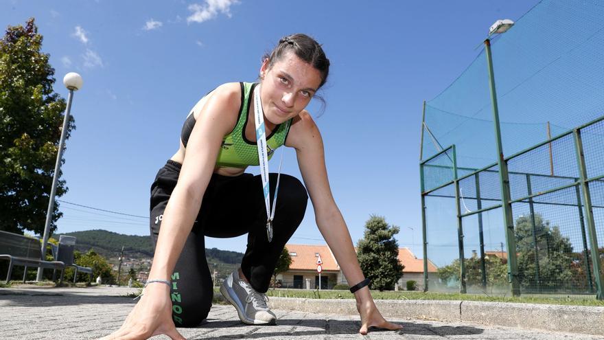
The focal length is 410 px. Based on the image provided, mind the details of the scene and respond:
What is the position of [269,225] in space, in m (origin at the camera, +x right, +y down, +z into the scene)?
(-0.17, 0.30, 2.17)

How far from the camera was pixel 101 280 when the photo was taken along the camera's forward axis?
65.9ft

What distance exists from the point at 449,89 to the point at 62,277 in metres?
9.82

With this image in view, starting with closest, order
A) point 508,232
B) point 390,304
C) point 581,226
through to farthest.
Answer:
1. point 390,304
2. point 581,226
3. point 508,232

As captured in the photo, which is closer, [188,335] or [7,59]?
[188,335]

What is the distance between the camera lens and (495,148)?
7008 mm

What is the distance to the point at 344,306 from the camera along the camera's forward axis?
3994 mm

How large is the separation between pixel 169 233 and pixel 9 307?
3.35 meters

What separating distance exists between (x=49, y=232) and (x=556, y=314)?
992 cm

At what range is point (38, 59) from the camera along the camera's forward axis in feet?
29.9

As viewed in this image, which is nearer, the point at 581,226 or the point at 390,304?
the point at 390,304

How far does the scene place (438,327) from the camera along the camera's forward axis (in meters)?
2.57

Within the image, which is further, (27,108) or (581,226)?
(27,108)

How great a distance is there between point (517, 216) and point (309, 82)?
18.2 ft

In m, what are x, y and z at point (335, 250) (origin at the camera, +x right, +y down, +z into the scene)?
(0.19, 0.46, 2.36)

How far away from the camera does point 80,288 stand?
9.73 meters

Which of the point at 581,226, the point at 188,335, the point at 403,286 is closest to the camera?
the point at 188,335

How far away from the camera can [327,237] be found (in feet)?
7.79

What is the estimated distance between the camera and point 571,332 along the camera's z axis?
2.56m

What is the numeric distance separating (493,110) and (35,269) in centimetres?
1673

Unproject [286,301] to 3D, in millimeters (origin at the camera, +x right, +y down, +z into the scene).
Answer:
(-179, 1530, 4750)

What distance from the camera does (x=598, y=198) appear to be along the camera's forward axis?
4.83m

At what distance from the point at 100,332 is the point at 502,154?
21.2 ft
